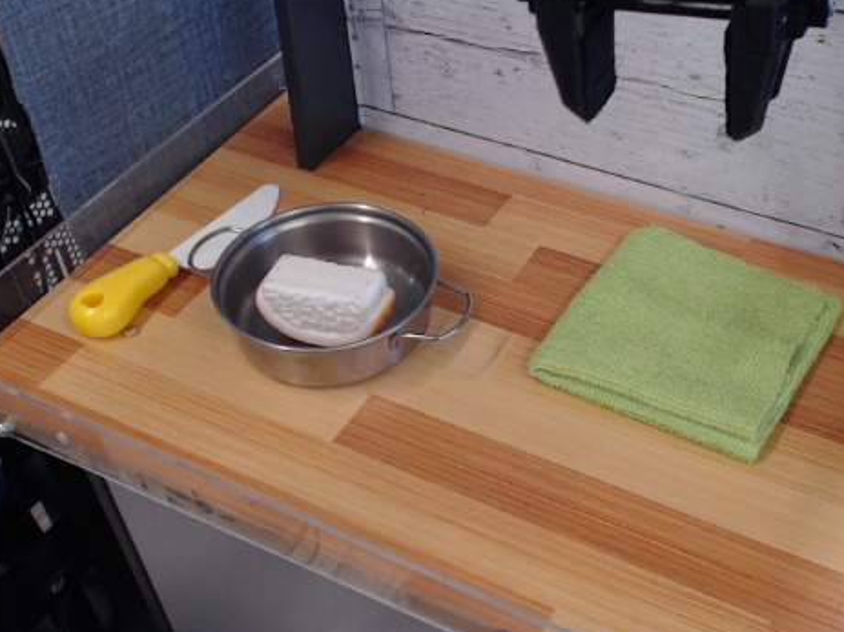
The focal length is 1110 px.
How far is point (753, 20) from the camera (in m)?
0.324
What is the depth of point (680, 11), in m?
0.343
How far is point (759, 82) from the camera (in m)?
0.339
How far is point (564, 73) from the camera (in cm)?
36.8
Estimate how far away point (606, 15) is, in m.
0.374
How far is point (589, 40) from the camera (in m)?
0.366
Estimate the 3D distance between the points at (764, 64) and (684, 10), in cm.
3.1
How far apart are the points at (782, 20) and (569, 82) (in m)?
0.076
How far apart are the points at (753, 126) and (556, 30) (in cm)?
7.0
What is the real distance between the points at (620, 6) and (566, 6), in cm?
1.8
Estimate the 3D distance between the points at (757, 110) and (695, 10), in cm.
3.6
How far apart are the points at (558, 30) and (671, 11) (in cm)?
3.6
